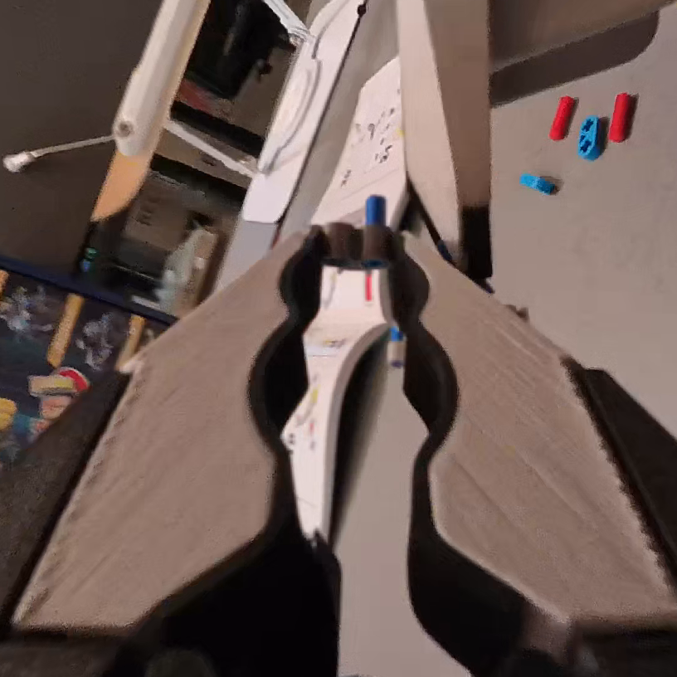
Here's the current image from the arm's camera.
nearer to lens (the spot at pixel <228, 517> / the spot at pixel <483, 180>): the spot at pixel <228, 517>
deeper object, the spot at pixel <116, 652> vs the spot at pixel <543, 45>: the spot at pixel <543, 45>
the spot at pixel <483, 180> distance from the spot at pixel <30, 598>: 9.8 centimeters
